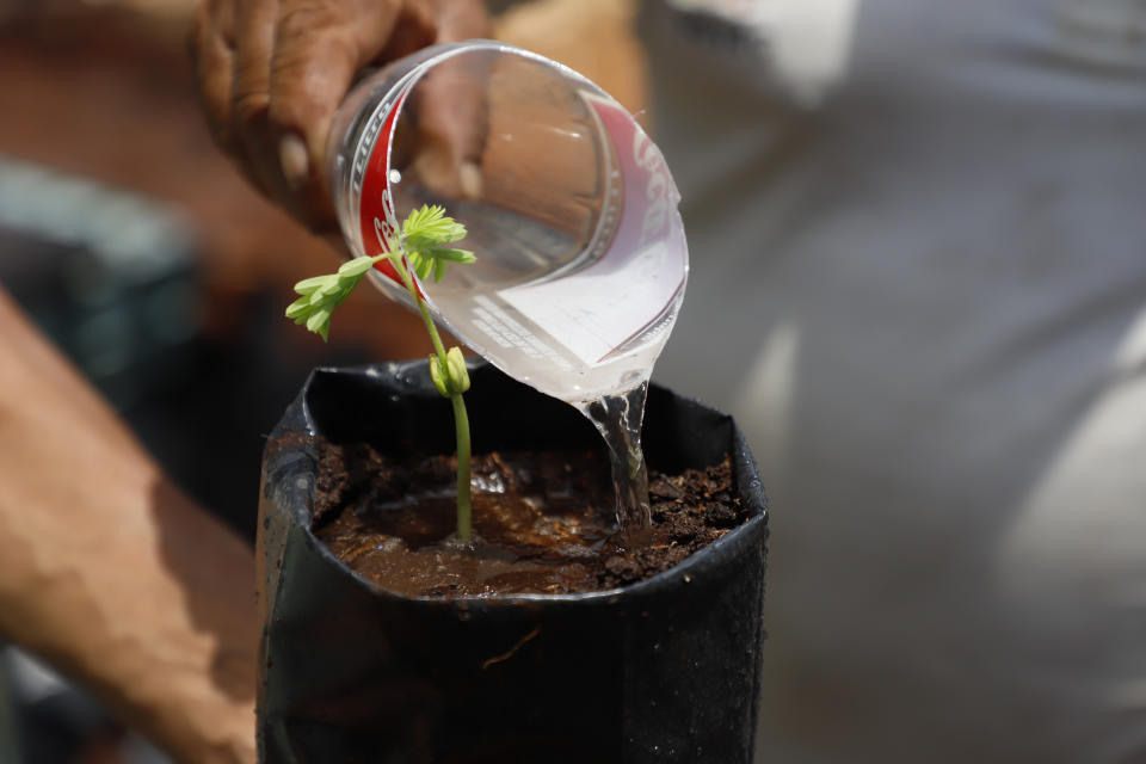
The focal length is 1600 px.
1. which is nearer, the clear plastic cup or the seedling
The seedling
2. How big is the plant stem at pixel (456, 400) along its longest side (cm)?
Around 7 cm
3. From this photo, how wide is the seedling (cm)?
Around 4 cm
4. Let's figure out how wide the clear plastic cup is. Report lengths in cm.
Around 11 cm
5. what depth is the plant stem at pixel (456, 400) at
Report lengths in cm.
Around 39 cm
